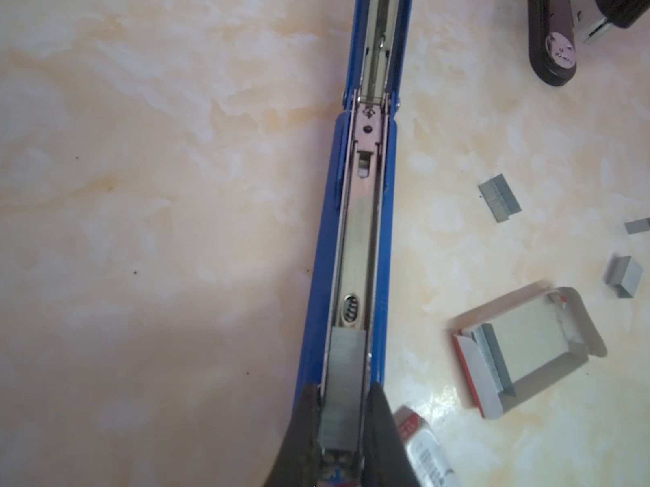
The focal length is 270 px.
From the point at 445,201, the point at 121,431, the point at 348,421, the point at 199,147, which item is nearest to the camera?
the point at 348,421

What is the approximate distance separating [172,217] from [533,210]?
8.08 inches

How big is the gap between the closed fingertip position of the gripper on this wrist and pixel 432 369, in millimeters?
64

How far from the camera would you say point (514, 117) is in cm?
18.0

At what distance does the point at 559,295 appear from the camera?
0.15 m

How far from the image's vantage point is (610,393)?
15.3 centimetres

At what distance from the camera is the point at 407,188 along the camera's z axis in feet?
0.49

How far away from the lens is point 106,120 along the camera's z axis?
125mm

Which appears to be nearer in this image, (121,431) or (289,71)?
(121,431)

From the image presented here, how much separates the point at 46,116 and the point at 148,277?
0.08 m

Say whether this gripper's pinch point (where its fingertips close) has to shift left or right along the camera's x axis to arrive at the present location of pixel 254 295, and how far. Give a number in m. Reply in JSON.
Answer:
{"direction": "left", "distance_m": 0.035}

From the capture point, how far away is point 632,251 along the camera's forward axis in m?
0.18

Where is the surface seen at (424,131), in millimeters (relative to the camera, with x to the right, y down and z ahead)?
(60, -63, 161)

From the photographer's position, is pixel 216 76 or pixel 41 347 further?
pixel 216 76

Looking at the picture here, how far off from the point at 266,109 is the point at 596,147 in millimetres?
240

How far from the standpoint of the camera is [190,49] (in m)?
0.14

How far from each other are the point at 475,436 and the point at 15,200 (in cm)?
22.2

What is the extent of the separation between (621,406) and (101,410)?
0.27 meters

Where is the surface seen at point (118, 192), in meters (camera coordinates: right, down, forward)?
(-0.087, -0.020, 0.120)

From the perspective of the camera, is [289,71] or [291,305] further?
[289,71]

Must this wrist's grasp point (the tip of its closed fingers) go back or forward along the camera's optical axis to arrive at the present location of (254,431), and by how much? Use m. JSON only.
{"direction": "forward", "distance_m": 0.018}

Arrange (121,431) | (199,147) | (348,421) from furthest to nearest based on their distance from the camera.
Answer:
(199,147), (121,431), (348,421)

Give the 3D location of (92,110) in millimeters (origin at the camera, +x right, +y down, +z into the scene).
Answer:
(-100, -54, 124)

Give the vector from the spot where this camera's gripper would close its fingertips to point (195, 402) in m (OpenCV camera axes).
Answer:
(-0.055, 0.008, 0.016)

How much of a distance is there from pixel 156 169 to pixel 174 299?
5.4cm

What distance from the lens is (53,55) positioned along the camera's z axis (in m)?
0.12

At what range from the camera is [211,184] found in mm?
129
